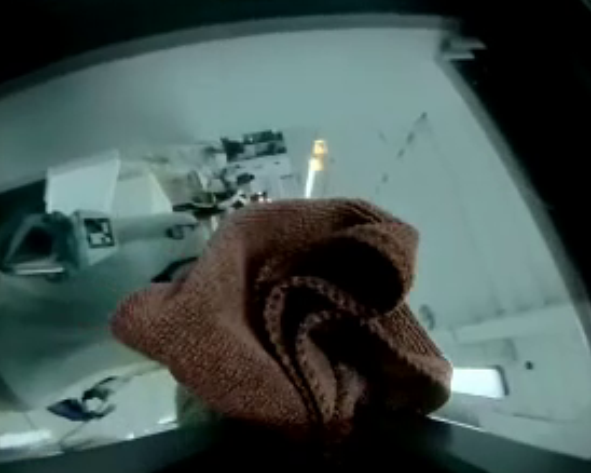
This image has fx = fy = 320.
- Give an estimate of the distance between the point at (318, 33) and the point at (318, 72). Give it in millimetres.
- 89 mm.
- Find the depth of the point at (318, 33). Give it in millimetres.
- 443 mm.
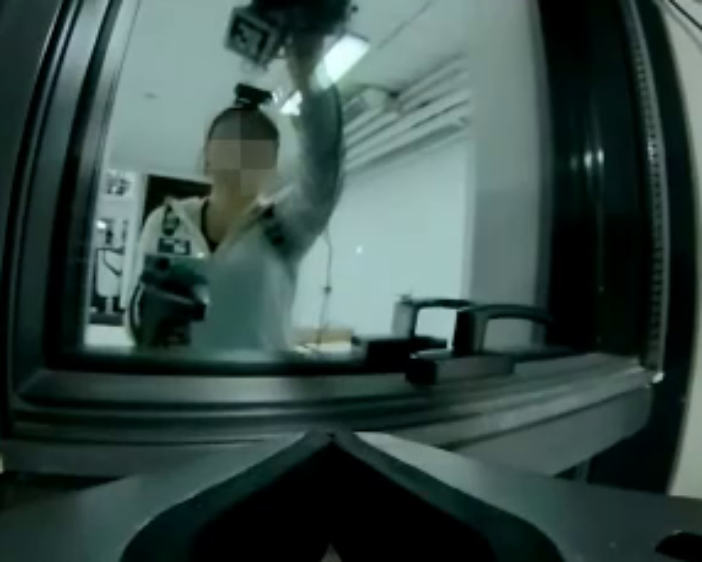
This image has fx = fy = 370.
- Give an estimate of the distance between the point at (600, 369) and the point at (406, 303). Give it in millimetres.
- 250 mm.
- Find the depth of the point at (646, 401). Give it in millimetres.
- 456 mm.
